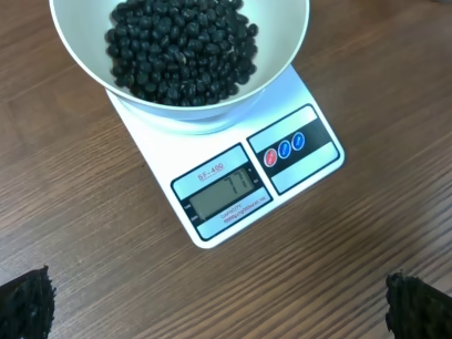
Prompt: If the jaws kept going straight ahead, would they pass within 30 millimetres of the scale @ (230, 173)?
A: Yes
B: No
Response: B

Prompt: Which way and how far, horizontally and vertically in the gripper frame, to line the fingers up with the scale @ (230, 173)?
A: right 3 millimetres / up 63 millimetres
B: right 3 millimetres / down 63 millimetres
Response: B

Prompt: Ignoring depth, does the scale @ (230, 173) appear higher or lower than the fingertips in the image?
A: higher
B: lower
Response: A

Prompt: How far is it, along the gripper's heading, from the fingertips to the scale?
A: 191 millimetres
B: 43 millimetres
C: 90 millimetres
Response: A

